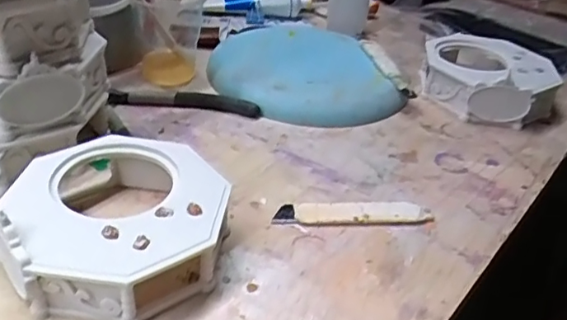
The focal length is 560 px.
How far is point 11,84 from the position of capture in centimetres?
32.0

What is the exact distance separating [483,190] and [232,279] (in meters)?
0.203

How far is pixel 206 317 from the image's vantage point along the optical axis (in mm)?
287

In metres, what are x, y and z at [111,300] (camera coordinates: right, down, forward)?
(-0.082, 0.067, 0.268)

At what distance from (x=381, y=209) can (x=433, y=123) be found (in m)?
0.146

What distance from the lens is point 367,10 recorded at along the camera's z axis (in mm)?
650

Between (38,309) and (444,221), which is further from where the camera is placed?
(444,221)

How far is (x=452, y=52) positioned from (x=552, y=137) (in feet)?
0.425

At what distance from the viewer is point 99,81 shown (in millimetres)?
389

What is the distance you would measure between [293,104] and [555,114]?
0.245m

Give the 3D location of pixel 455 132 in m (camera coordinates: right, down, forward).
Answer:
(0.144, -0.023, 0.471)

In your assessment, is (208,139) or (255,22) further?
(255,22)

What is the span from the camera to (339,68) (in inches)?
19.88

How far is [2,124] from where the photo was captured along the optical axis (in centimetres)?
33.1

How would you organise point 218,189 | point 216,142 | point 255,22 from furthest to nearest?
point 255,22, point 216,142, point 218,189

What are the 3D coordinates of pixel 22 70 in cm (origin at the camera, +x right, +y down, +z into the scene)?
(-15.0, -5.1, 32.3)

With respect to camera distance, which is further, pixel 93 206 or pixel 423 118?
pixel 423 118

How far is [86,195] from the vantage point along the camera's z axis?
14.01 inches

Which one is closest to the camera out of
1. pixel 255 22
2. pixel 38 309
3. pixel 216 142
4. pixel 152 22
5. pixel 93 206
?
pixel 38 309

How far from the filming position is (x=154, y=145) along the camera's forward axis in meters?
0.345

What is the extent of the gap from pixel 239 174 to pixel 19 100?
14.8 centimetres

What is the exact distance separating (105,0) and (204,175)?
22.5 centimetres

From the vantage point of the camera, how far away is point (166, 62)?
0.495 meters
